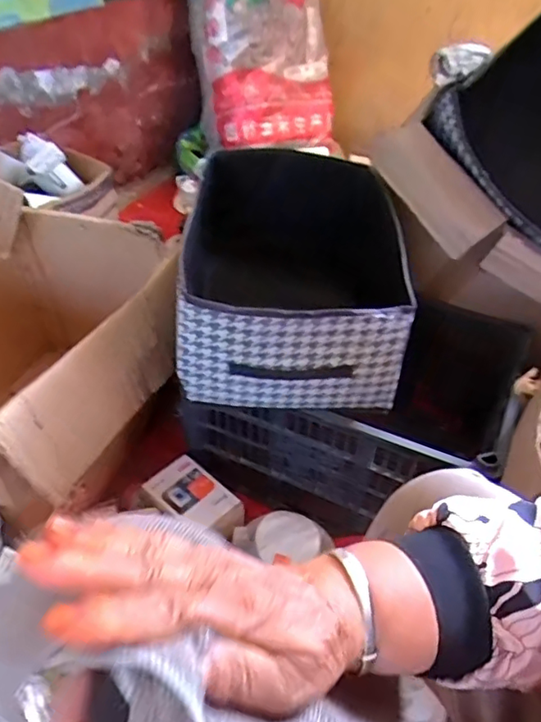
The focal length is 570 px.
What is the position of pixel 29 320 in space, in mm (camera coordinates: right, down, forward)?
(-507, -86, 1196)

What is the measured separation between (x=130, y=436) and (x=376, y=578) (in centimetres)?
73.2

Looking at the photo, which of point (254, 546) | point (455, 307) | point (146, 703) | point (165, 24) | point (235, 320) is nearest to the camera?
point (146, 703)

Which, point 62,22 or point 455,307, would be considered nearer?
point 455,307

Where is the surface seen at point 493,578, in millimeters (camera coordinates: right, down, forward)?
(122, 118, 309)

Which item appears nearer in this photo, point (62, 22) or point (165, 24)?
point (62, 22)

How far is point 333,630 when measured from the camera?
26.0 cm

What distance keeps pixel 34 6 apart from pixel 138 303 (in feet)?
3.828

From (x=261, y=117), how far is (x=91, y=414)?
1.496 metres

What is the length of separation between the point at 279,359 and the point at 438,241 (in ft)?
1.236

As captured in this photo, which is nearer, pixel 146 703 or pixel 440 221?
pixel 146 703

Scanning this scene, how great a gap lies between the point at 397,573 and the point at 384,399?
48.8 cm

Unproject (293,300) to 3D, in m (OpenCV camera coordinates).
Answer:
(0.040, -0.107, 1.006)

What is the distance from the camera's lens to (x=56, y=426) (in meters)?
0.727

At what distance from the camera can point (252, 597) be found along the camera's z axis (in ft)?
0.793

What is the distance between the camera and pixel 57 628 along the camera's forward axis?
0.195 metres

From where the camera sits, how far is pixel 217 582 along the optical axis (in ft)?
0.793

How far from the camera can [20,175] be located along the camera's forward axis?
4.746 ft

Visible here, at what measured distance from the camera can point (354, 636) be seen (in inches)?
10.69

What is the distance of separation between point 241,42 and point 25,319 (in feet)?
4.287

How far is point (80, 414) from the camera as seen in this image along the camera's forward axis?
757 millimetres

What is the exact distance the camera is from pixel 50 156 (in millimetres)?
1318

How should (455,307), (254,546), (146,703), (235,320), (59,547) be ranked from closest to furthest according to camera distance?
1. (146,703)
2. (59,547)
3. (235,320)
4. (254,546)
5. (455,307)
